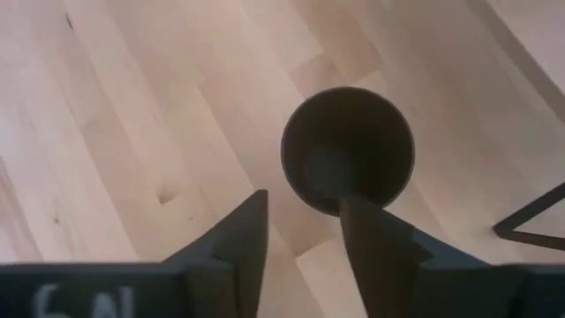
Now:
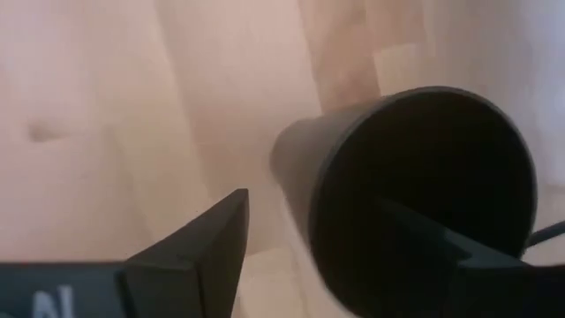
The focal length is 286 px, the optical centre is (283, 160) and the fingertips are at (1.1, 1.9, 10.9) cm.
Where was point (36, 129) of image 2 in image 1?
[161, 196]
